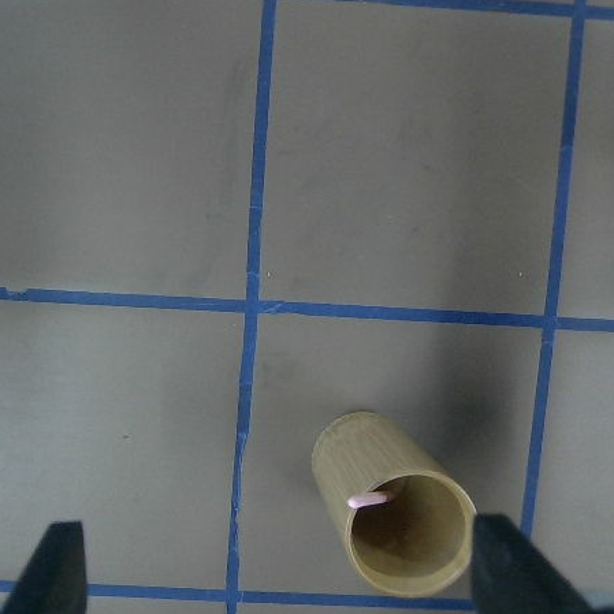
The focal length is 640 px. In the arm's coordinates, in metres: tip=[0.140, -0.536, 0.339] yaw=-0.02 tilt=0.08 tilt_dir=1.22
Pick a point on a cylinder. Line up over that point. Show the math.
Cylinder: pixel (408, 544)
Where the gripper would land: (233, 361)
Gap right in the image: about 0.118 m
Gap up in the image: about -0.125 m
Image right, in the arm's axes = (cos(yaw), sin(yaw)) = (cos(-0.02), sin(-0.02)) = (1.000, -0.020)
Image up, in the arm's axes = (-sin(yaw), cos(yaw)) = (0.020, 1.000)
Move = gap right * image right + gap up * image up = 0.118 * (1.000, -0.020) + (-0.125) * (0.020, 1.000) = (0.115, -0.127) m
Target = tip + move = (0.140, -0.536) + (0.115, -0.127) = (0.255, -0.663) m
Length of the move = sqrt(0.115^2 + (-0.127)^2) = 0.171 m
Lined up before moving (within 0.02 m)? 0.171 >= 0.02, so no
